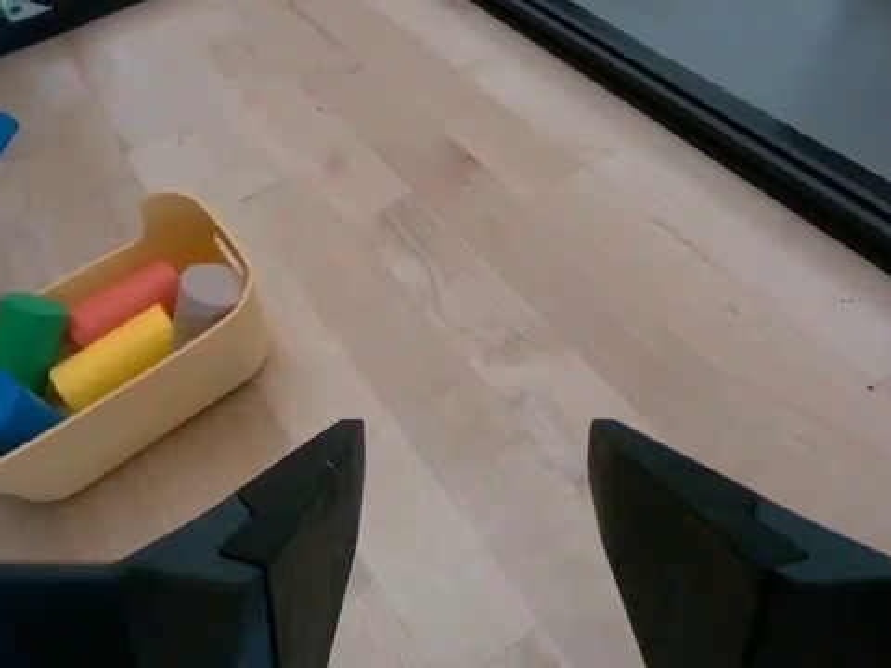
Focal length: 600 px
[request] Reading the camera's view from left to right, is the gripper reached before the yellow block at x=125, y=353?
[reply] no
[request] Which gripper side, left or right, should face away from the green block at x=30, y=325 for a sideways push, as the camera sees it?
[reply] right
